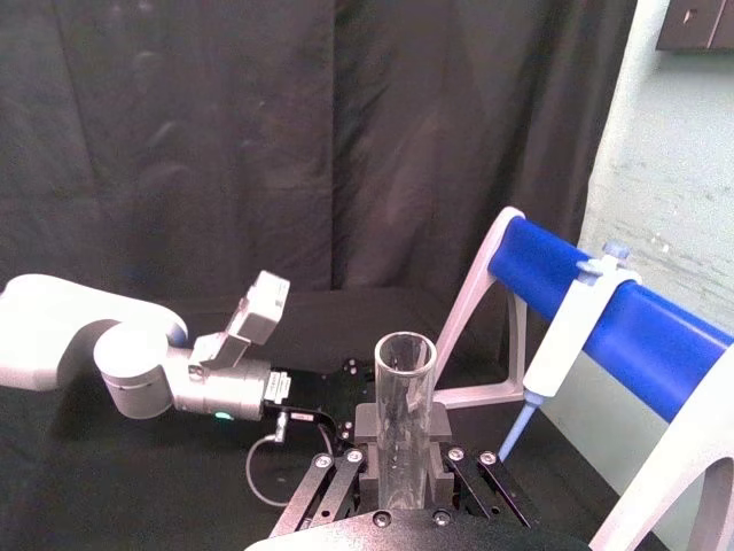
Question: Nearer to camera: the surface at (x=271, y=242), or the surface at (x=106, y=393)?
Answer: The surface at (x=106, y=393).

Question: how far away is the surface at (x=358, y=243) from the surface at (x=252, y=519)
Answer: 52.6 centimeters.

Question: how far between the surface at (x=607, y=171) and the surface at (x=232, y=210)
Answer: 67.9 centimeters.

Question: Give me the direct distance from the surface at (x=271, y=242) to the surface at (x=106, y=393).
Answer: 35.4 centimeters.

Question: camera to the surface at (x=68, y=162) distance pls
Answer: 67.5 centimeters.

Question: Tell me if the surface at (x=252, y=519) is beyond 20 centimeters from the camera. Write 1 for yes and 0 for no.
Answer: 1

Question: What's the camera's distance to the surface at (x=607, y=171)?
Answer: 82.7 centimeters.

